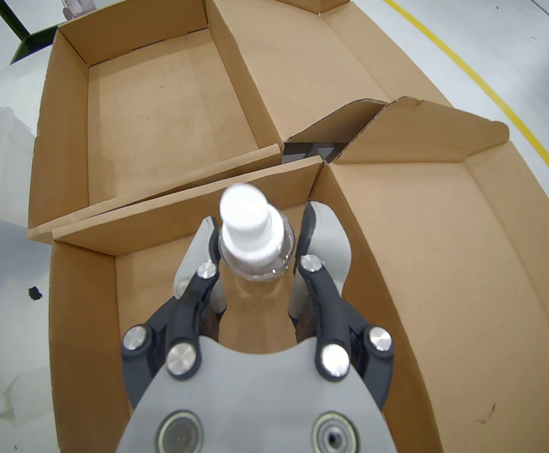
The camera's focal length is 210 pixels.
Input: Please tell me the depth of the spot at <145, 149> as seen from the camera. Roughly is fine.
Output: 24 centimeters.
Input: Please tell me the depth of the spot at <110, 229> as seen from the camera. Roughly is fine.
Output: 15 centimeters.
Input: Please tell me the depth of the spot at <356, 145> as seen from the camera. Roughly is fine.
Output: 14 centimeters.
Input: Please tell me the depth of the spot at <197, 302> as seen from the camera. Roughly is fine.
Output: 8 centimeters.
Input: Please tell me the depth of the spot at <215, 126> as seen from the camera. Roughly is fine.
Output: 25 centimeters.
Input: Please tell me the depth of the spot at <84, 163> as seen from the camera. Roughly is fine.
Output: 23 centimeters.
